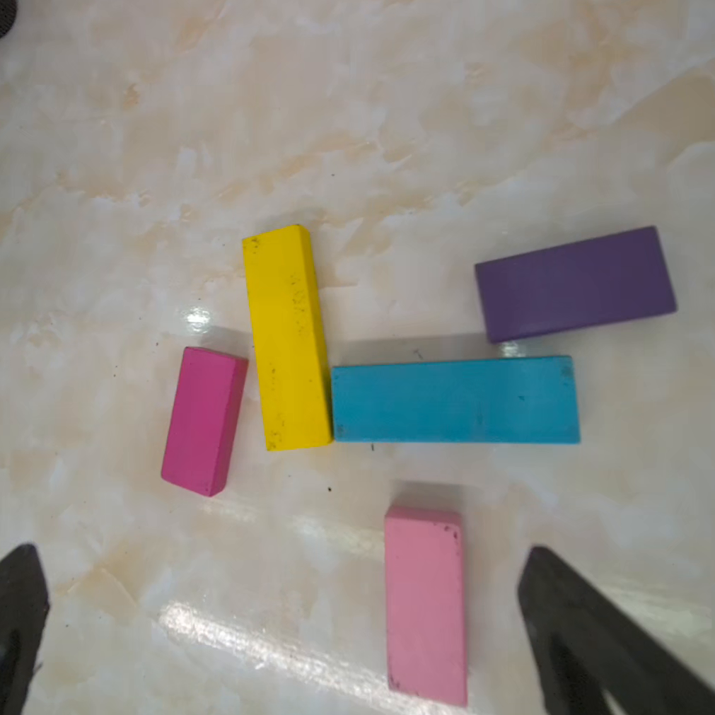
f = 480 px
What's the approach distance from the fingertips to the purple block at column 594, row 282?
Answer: 97 millimeters ahead.
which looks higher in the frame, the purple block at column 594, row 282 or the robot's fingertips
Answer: The purple block at column 594, row 282 is higher in the frame.
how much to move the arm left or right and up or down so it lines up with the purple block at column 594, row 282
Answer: Adjust 108 millimeters to the right and 21 millimeters up.
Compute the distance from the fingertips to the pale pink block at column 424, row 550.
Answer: It measures 105 millimeters.
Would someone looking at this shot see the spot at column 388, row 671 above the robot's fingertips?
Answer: No.
